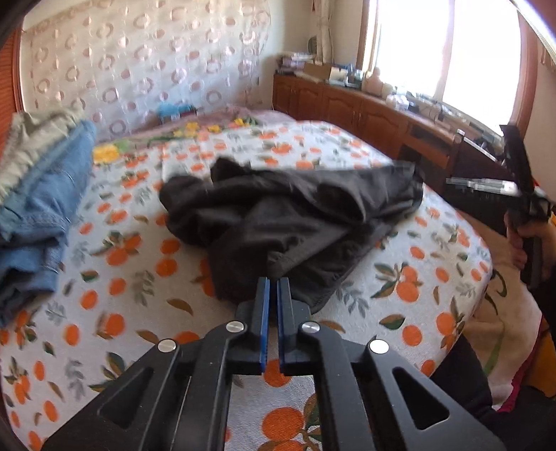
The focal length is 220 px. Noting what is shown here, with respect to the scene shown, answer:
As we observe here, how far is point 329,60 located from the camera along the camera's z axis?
161.3 centimetres

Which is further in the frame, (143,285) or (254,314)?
(143,285)

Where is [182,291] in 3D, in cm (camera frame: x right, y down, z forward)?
(-7.6, 5.2, 15.9)

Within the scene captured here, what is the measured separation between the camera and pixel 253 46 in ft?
5.018

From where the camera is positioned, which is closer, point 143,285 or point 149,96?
point 143,285

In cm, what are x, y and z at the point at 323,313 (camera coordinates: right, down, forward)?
(3.5, 6.7, 15.8)

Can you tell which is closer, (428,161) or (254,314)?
(254,314)

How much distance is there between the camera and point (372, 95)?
1.354m

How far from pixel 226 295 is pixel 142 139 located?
118.9cm

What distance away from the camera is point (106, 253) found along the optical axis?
174mm

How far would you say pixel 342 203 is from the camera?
0.187 m

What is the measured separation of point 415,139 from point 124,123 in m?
2.165

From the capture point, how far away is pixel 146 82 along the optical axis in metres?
1.286

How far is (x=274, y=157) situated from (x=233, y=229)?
0.692 ft

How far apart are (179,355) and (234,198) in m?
0.135

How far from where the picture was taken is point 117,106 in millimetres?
1258

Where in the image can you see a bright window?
[438, 46]

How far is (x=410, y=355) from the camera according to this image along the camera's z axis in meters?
0.130
